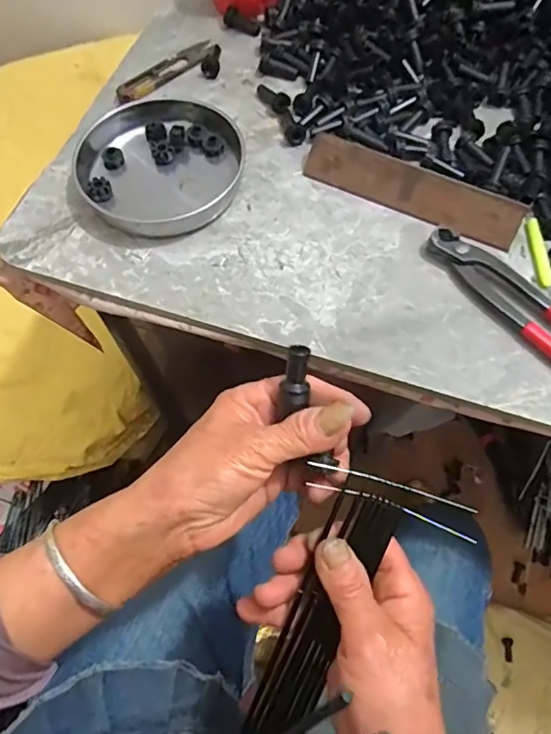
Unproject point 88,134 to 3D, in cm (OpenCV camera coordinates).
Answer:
(-16.6, -20.7, 46.6)

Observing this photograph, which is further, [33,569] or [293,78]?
[293,78]

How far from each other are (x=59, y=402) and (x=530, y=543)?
3.123 ft

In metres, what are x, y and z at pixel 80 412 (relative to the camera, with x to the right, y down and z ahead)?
(-0.328, 0.077, 0.884)

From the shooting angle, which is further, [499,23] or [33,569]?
[499,23]

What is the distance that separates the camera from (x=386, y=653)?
10.10 inches

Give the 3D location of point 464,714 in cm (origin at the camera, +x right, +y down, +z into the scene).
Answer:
(16.4, 30.2, 45.7)

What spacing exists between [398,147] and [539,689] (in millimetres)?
980

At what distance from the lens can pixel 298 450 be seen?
0.927 feet

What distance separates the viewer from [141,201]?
471 millimetres

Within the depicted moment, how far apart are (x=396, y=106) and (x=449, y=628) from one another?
483 millimetres

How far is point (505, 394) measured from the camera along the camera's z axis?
371 mm

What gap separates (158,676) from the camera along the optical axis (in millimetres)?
436

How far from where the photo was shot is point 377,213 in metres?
0.444

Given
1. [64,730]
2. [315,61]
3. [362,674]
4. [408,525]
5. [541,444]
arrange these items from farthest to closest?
[541,444]
[408,525]
[315,61]
[64,730]
[362,674]

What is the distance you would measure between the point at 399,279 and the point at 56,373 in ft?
2.174

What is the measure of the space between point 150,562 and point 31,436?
2.253ft

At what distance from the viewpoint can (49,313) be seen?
0.546 metres

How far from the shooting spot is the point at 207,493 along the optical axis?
0.269 meters

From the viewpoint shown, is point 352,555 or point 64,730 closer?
point 352,555

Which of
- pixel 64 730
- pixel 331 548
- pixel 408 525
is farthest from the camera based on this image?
pixel 408 525

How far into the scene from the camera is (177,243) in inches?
17.15

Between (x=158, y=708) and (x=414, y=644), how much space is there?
268 mm
